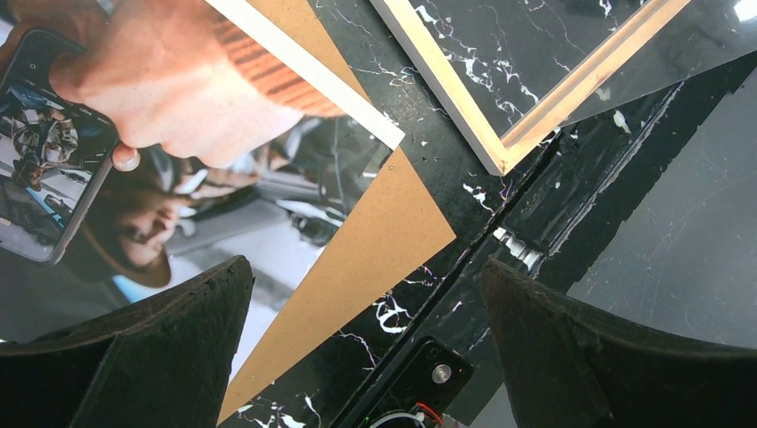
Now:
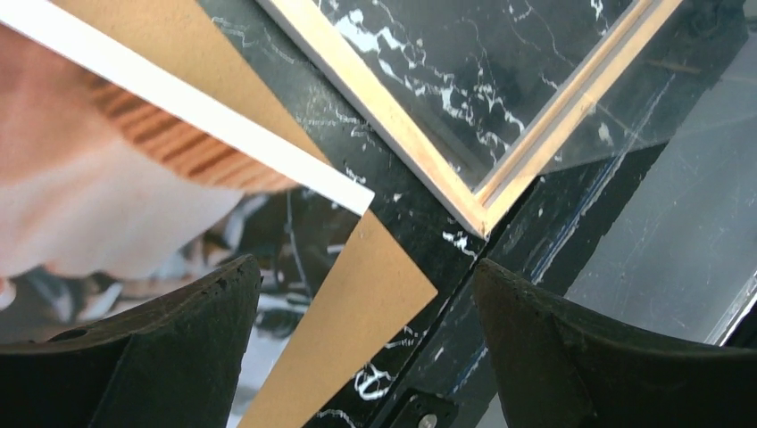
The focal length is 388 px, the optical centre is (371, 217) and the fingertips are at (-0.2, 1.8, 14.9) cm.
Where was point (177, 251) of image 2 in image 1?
[249, 152]
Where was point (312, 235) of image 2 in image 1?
[352, 160]
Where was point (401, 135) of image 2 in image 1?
[443, 75]
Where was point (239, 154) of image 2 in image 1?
[304, 83]
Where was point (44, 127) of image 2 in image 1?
[180, 44]
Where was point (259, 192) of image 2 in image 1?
[315, 115]
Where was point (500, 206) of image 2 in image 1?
[520, 149]
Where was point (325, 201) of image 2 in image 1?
[365, 132]
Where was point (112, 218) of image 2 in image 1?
[210, 117]
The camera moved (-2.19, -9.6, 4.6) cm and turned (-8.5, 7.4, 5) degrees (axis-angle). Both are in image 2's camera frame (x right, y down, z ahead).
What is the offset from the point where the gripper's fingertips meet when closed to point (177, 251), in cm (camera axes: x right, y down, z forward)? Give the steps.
Same point in image 1: (249, 152)
Lens distortion: small
Corrected for the turn = (249, 152) rotated by (8.5, -7.4, -5) degrees = (177, 100)
Disparity in y = 100 - 251 = -151 px
Pixels from centre = 100 - 217 = -117 px
Depth = (focal length * move down - pixels from centre * move ahead) / disparity = (388 * (-9.6) - (-117) * 4.6) / (-151) = (-3724.8 - (-538.2)) / (-151) = -3186.6 / (-151) = 21.1 cm
Right of the camera ~ -10.7 cm
Down from the camera ~ 1.9 cm
Offset = (right, down, depth) - fingertips = (-10.7, 1.9, 21.1) - (-0.2, 1.8, 14.9) = (-10.5, 0.1, 6.2) cm
Is that point where the fingertips would close? no
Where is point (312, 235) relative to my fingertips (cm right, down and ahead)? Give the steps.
Same point in image 1: (352, 160)
Lens distortion: small
Corrected for the turn = (352, 160) rotated by (8.5, -7.4, -5) degrees = (292, 102)
Disparity in y = 102 - 235 = -133 px
Pixels from centre = 102 - 217 = -115 px
Depth = (focal length * move down - pixels from centre * move ahead) / disparity = (388 * (-9.6) - (-115) * 4.6) / (-133) = (-3724.8 - (-529)) / (-133) = -3195.8 / (-133) = 24.0 cm
Right of the camera = (x - centre x) * depth / focal length = (312 - 371) * 24.0 / 388 = -3.6 cm
Down from the camera = (y - centre y) * depth / focal length = (235 - 217) * 24.0 / 388 = 1.1 cm
Offset = (right, down, depth) - fingertips = (-3.6, 1.1, 24.0) - (-0.2, 1.8, 14.9) = (-3.4, -0.7, 9.1) cm
Is that point where the fingertips would close? no
